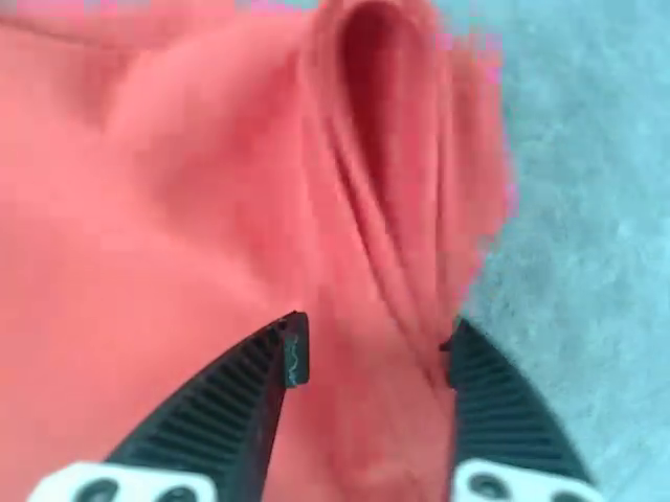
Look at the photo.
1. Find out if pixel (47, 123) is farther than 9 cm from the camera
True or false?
true
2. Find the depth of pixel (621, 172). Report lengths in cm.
16.4
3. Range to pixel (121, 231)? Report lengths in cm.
12.9
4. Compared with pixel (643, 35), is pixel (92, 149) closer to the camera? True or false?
true
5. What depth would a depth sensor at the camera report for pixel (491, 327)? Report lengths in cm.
17.3
